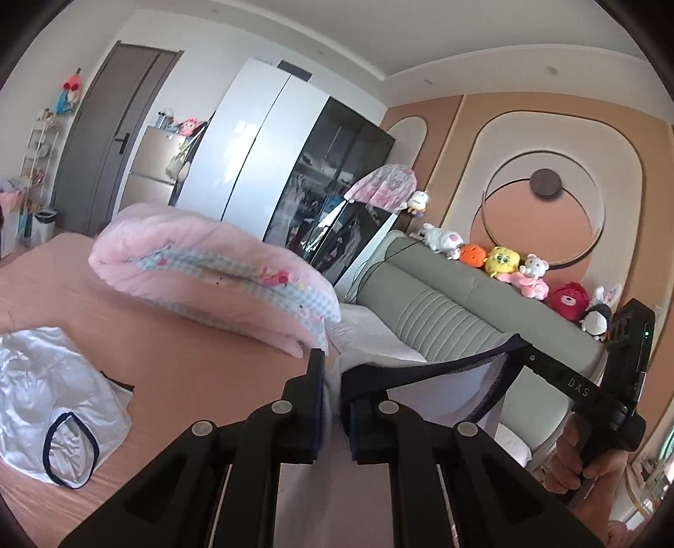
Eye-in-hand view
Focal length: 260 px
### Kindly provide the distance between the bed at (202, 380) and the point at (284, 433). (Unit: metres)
It comes to 0.66 meters.

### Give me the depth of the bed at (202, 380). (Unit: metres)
I'd say 0.60 meters.

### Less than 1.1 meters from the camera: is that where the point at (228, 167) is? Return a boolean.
false

